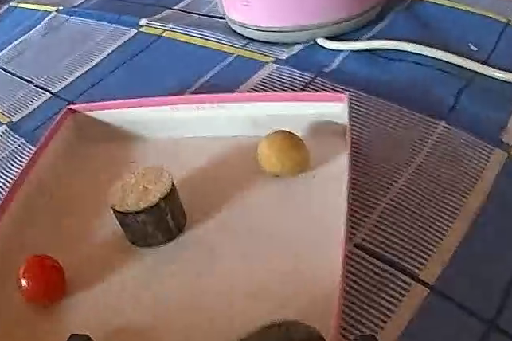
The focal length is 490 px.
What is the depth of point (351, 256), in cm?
22.1
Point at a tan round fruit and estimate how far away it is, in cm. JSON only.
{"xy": [282, 153], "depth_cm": 24.8}
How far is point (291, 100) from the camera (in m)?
0.263
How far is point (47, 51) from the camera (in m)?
0.464
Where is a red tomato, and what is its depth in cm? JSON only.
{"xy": [43, 282], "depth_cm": 22.5}
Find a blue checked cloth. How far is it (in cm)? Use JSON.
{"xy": [503, 206], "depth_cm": 22.0}
